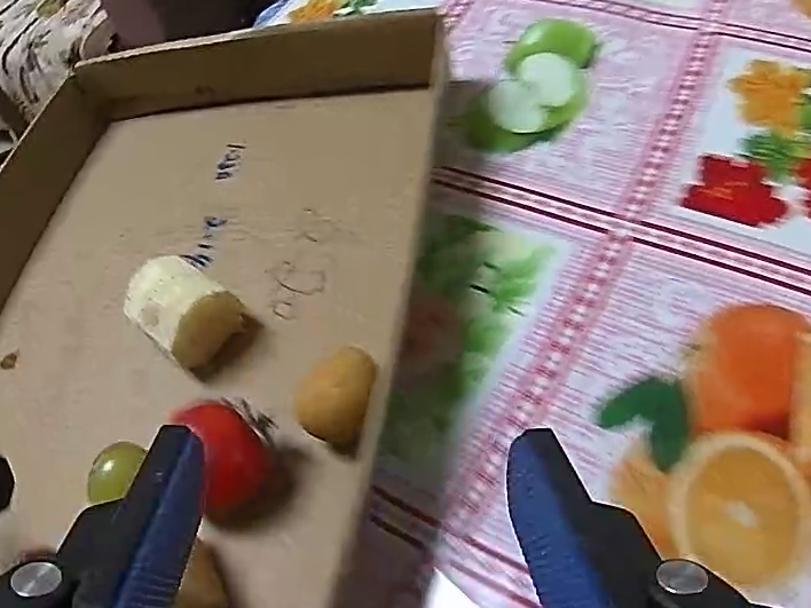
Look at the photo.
I need the width of the tan round fruit. Report lengths in cm.
2.2 centimeters

What's the range from the camera to the pink fruit-print cloth?
A) 10.9 centimeters B) 22.0 centimeters
B

